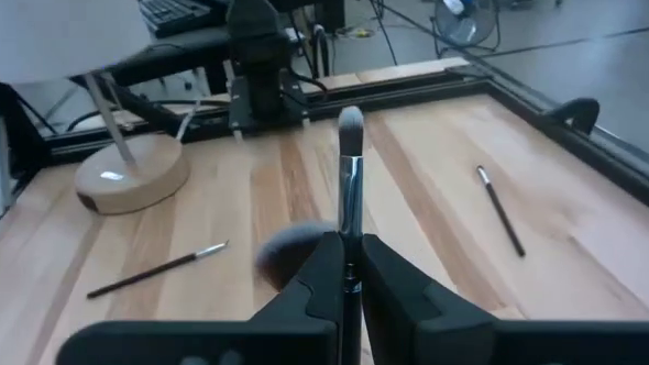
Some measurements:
The range from the camera to the brush at pixel <348, 189> is 11 cm.
In camera coordinates, the surface at <243, 210> has a depth of 41 cm.
Taking depth into account, the brush at pixel <348, 189> and the surface at <12, 135> are 59 cm apart.
The surface at <30, 344> is at a depth of 30 cm.
Relative to the camera, the surface at <24, 318> sits at a depth of 32 cm.
